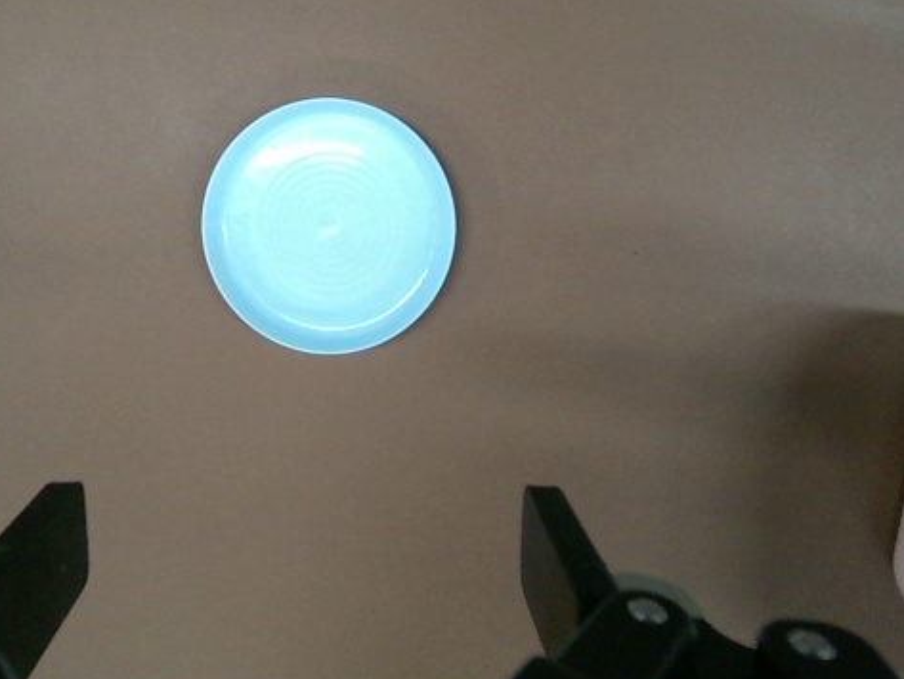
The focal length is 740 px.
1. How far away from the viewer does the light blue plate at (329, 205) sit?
approx. 55.1 centimeters
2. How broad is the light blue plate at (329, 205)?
approx. 18.7 centimeters
